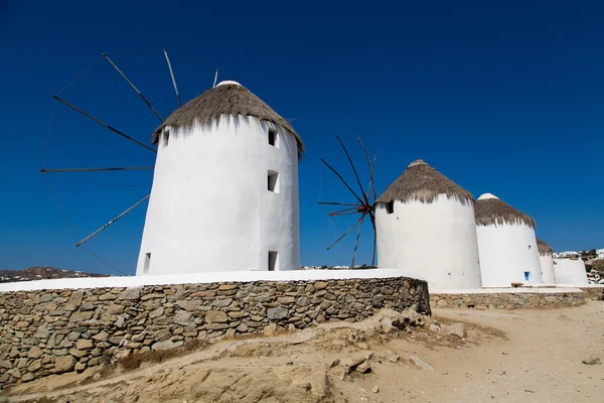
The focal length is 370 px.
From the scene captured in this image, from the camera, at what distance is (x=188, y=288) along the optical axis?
7477 mm

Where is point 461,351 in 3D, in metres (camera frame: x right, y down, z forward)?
(3.41, 3.19, 7.85)

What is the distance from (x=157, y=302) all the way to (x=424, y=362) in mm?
5297

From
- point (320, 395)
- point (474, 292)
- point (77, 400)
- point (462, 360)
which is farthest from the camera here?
point (474, 292)

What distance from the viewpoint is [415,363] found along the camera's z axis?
6.66 metres

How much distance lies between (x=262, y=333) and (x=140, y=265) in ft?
19.0

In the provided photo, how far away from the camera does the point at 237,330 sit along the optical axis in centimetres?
732

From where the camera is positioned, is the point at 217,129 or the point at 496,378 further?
the point at 217,129

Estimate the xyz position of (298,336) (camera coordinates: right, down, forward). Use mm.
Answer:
(-69, 2631, 7188)

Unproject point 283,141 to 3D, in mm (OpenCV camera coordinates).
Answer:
(-620, -1994, 12227)

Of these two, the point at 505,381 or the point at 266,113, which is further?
the point at 266,113

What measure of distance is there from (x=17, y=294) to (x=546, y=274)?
31443 mm

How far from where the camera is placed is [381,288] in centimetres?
888

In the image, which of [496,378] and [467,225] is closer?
[496,378]

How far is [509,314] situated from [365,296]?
8.24 m

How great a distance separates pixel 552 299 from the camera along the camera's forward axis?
16219mm

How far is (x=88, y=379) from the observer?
690 centimetres

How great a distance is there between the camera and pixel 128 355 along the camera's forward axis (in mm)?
7160

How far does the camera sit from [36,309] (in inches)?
308

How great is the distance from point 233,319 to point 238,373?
2020 millimetres

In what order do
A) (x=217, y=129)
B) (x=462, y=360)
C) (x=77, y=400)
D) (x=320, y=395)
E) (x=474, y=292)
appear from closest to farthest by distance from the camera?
1. (x=320, y=395)
2. (x=77, y=400)
3. (x=462, y=360)
4. (x=217, y=129)
5. (x=474, y=292)

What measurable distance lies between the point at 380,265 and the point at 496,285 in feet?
27.1

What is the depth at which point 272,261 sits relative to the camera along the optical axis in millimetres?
10992
